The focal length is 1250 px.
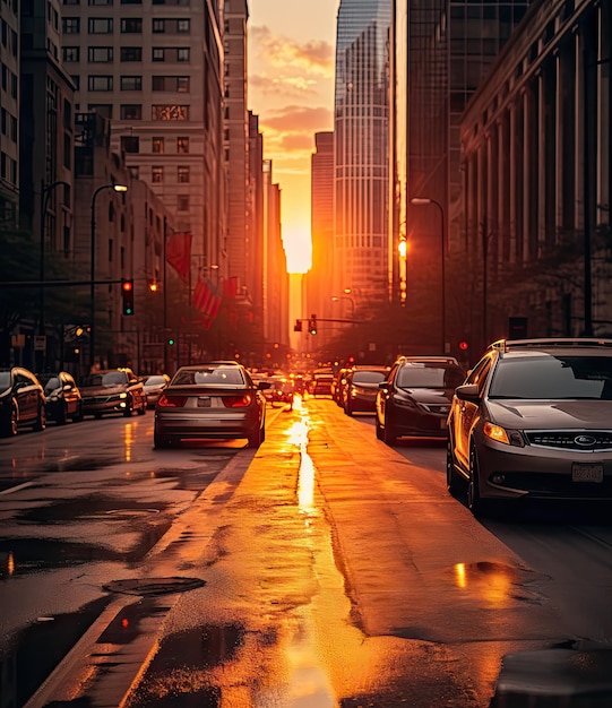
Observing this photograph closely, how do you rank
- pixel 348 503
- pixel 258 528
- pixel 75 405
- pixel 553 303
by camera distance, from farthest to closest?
pixel 553 303, pixel 75 405, pixel 348 503, pixel 258 528

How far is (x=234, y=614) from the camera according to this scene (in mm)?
7648

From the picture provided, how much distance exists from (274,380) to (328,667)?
6264 centimetres

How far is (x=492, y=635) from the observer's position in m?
7.00

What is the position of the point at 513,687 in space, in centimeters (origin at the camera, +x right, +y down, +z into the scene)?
(96, 154, 578)

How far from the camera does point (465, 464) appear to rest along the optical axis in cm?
1421

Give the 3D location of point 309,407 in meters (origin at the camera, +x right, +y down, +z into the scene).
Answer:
(0.17, 2.65, 61.47)

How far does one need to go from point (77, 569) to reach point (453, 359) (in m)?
19.8

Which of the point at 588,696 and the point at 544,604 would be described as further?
the point at 544,604

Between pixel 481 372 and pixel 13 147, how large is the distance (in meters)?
65.3

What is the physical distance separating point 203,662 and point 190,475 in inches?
471

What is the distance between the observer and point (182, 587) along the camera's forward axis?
8.65m

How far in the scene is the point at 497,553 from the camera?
410 inches

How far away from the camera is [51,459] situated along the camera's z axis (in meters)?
21.9

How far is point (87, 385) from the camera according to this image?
157 ft

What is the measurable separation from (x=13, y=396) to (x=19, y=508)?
18.3 m

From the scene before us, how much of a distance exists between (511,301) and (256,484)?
57.1 meters

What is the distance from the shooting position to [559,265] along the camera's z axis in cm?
5731

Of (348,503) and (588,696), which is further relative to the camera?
(348,503)

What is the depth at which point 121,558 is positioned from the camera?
10.1 meters

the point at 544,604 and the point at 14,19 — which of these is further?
the point at 14,19

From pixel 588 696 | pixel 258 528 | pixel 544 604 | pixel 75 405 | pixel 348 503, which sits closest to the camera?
pixel 588 696

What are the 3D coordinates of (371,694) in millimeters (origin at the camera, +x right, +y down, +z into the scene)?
(298, 1549, 5672)
